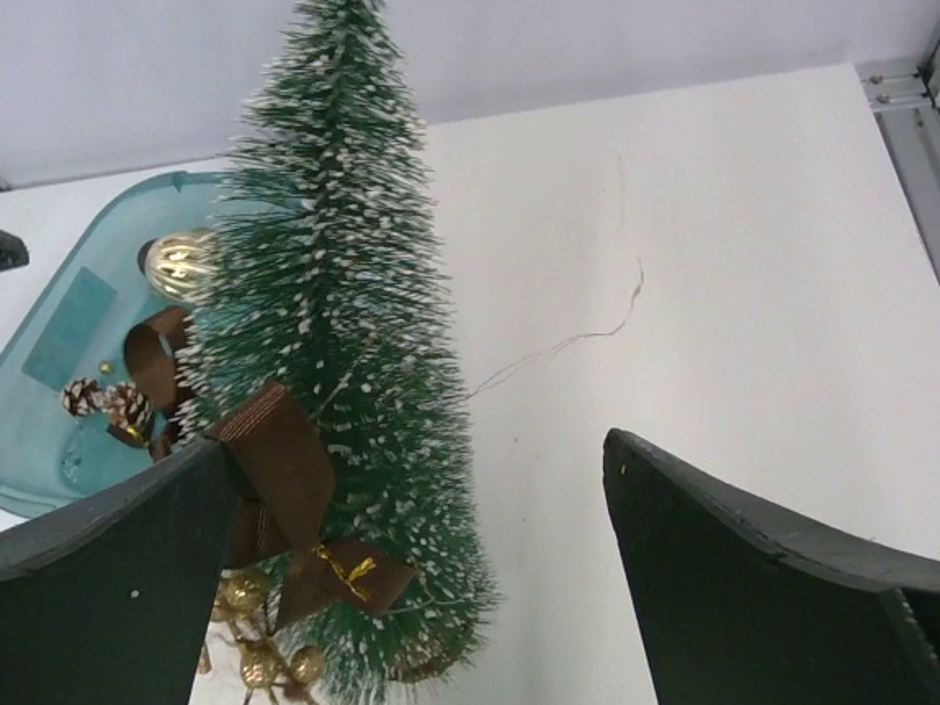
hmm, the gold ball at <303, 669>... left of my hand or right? Left
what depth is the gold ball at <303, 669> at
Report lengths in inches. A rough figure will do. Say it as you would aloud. Nine inches
